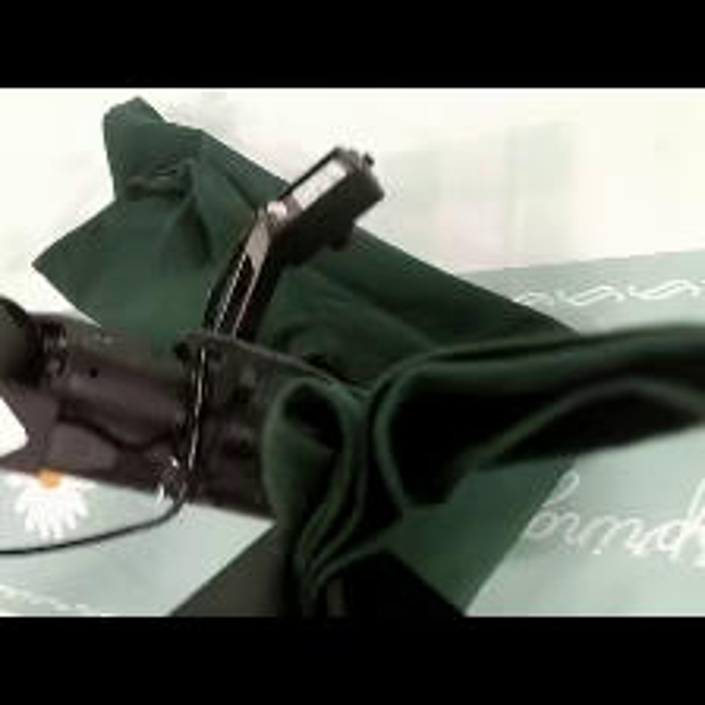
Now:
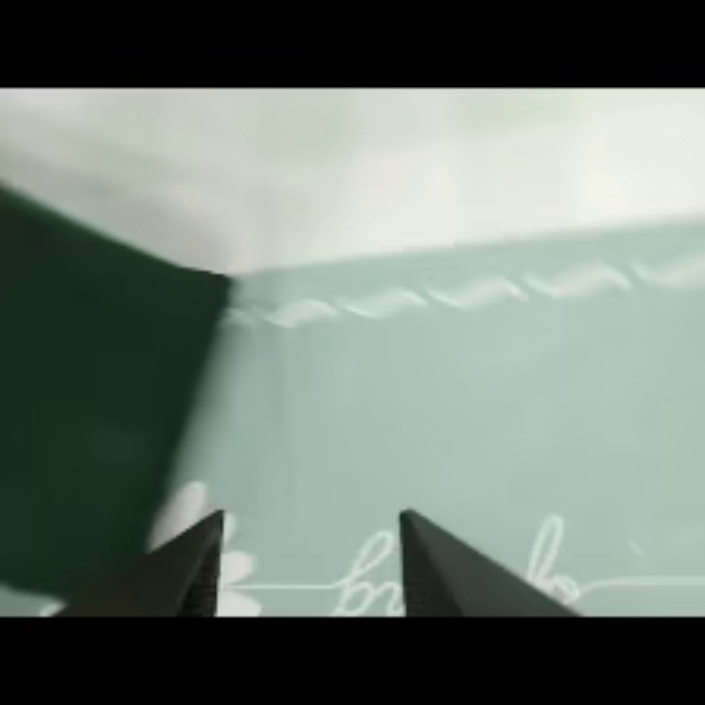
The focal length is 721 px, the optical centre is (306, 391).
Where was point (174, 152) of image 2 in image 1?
[437, 168]
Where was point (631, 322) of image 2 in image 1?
out of view
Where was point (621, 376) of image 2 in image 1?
out of view
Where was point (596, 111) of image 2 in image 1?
out of view
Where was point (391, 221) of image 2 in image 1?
[591, 219]
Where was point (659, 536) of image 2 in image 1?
out of view
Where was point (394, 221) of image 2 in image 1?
[593, 219]
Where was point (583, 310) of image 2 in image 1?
out of view
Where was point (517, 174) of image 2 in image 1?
out of view
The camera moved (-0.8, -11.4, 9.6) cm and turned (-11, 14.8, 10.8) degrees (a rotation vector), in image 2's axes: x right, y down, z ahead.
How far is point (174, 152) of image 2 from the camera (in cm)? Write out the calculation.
Same point in image 1: (437, 168)
Lens distortion: small
Without the rotation = (437, 168) rotated by (11, -14.8, -10.8) degrees = (191, 2)
Shift in y = 2 − 152 = -150 px
Pixels from centre = 2 − 391 = -389 px
Depth = (focal length × move down − pixels from centre × move ahead) ÷ shift = (721 × (-11.4) − (-389) × 9.6) ÷ (-150) = (-8219.4 − (-3734.4)) ÷ (-150) = -4485 ÷ (-150) = 29.9 cm
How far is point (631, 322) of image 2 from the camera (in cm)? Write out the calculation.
Same point in image 1: out of view, so can't triangulate
Depth ≈ 25.7 cm
